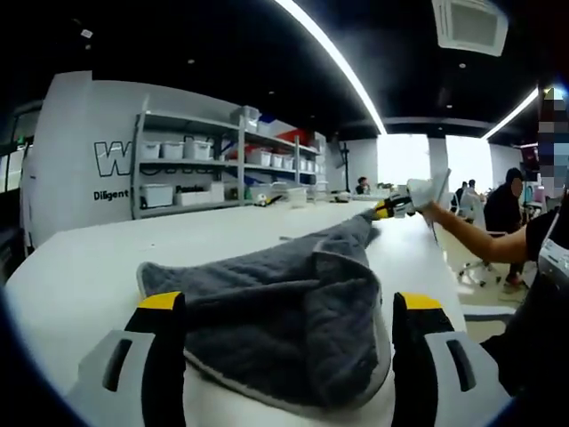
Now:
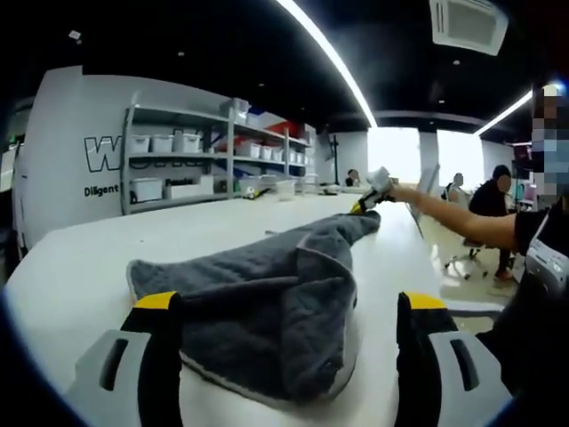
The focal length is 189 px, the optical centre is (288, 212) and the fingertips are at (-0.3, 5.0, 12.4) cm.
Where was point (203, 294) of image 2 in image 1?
[219, 297]
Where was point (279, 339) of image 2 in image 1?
[304, 342]
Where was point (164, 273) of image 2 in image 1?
[176, 277]
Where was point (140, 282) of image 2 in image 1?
[151, 285]
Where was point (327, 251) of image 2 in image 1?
[346, 254]
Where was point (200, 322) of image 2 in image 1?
[217, 326]
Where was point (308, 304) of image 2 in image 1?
[332, 306]
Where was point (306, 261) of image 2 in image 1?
[326, 265]
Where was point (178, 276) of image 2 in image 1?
[191, 280]
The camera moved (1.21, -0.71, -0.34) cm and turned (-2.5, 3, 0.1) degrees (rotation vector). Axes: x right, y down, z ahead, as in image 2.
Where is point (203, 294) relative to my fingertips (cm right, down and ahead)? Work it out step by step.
Same point in image 1: (219, 297)
Lens distortion: too large to triangulate
Depth ≈ 16.8 cm
Right of the camera ≈ -8.8 cm
Down from the camera ≈ 8.4 cm
Offset = (right, down, depth) − fingertips = (-8.8, 8.4, 16.8) − (-0.3, 5.0, 12.4) = (-8.5, 3.4, 4.4) cm
Would closing now pinch that exact spot? no
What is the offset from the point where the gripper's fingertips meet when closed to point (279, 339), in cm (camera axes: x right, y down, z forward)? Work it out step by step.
Same point in image 1: (304, 342)
Lens distortion: too large to triangulate
Depth ≈ 13.7 cm
Right of the camera ≈ -0.7 cm
Down from the camera ≈ 11.0 cm
Offset = (right, down, depth) − fingertips = (-0.7, 11.0, 13.7) − (-0.3, 5.0, 12.4) = (-0.4, 6.0, 1.3) cm
Would closing now pinch that exact spot? no
